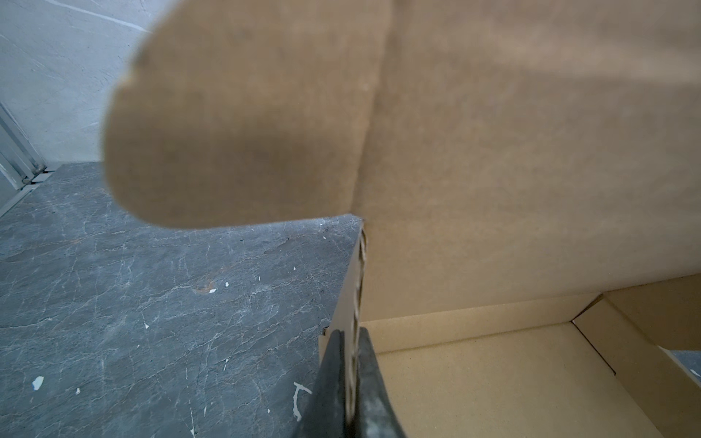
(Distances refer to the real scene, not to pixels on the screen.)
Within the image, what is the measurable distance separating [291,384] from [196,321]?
112mm

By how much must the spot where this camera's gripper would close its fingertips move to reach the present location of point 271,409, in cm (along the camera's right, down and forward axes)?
(-6.3, 10.0, 10.1)

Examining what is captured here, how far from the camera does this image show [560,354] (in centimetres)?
27.0

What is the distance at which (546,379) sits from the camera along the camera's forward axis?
24.9cm

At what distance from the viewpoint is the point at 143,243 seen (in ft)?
0.987

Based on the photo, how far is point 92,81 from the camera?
0.372m

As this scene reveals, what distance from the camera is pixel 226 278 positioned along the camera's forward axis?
0.277 meters

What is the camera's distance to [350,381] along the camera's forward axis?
70 millimetres

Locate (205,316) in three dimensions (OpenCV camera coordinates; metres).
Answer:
(-0.144, 0.100, 0.244)

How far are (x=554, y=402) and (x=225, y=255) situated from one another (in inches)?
14.77

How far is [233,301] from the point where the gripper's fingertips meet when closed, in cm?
20.9

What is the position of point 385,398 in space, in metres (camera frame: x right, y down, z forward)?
(0.009, 0.047, 0.065)

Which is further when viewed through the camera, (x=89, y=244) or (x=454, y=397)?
(x=89, y=244)

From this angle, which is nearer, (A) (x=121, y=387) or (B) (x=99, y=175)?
(A) (x=121, y=387)

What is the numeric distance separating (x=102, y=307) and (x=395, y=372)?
289mm

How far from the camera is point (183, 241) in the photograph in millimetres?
308

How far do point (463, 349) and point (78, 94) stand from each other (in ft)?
2.047

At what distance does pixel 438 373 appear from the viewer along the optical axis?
231 millimetres

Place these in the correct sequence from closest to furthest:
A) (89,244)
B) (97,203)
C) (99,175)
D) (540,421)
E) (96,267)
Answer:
(540,421) < (96,267) < (89,244) < (97,203) < (99,175)

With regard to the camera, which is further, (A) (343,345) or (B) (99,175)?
(B) (99,175)

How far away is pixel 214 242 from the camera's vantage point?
311 millimetres

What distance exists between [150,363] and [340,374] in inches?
9.13

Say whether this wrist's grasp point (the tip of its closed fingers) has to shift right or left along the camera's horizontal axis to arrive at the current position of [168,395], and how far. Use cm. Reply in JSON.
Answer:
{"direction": "left", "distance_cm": 14.6}

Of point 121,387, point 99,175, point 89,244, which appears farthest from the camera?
point 99,175

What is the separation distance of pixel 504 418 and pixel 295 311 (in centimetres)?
21.4

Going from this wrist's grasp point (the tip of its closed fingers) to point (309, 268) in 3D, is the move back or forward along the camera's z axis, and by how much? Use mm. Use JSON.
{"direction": "forward", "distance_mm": 202}

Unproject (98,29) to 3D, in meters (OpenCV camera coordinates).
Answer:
(-0.352, -0.236, 0.341)
